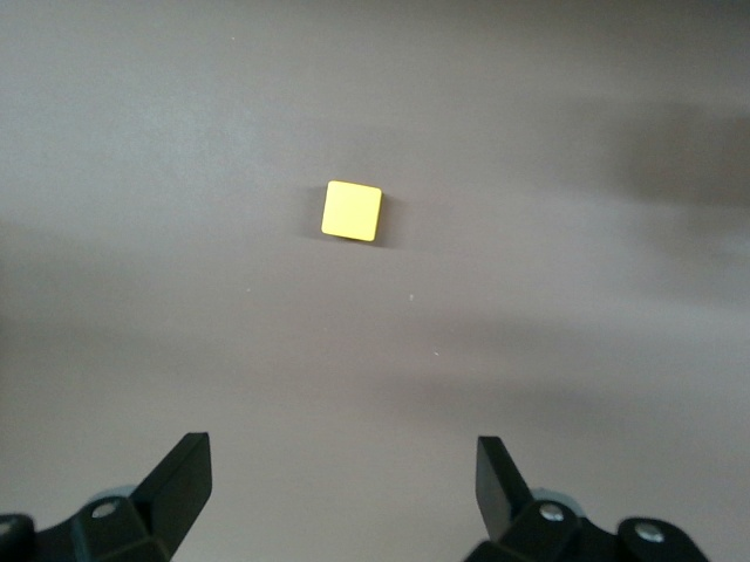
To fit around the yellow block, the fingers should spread 2.0 inches.
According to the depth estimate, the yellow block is 16.7 inches from the camera.
